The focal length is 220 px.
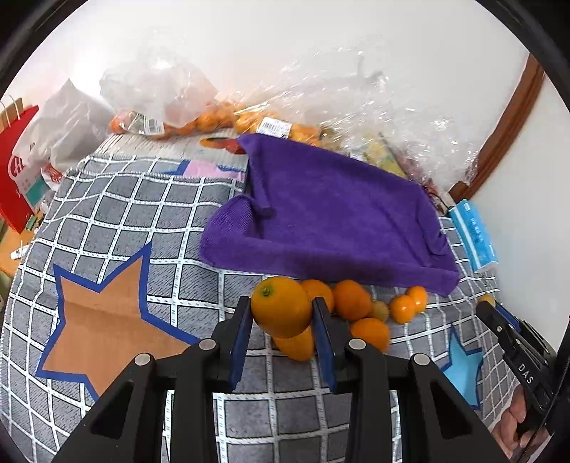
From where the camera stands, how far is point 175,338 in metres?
0.154

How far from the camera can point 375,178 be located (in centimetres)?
35.2

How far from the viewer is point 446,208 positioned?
1.369ft

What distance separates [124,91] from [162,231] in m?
0.183

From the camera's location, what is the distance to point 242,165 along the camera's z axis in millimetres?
303

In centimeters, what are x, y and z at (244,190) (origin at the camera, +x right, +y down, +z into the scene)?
(-3.9, -6.0, 22.5)

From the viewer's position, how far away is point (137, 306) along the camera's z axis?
0.157m

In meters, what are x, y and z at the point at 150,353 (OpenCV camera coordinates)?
(-0.106, 0.086, 0.141)

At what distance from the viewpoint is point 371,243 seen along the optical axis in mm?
277

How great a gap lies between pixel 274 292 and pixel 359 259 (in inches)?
5.34

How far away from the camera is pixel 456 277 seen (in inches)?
9.96

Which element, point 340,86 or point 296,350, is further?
point 340,86

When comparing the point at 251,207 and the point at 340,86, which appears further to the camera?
the point at 340,86

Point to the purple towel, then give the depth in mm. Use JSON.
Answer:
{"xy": [338, 217], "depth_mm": 287}

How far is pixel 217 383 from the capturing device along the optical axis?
0.062 metres

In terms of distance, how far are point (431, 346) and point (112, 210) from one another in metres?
0.428

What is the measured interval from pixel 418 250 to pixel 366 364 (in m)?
0.305
